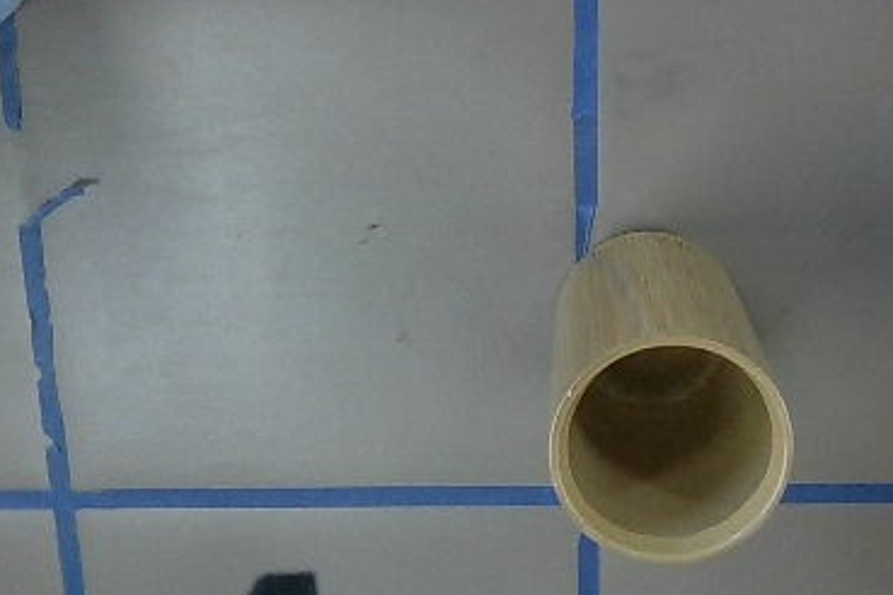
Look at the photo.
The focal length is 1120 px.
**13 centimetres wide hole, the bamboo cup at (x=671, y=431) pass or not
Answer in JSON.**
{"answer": true}

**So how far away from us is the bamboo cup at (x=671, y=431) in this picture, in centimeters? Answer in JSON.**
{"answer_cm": 45.8}

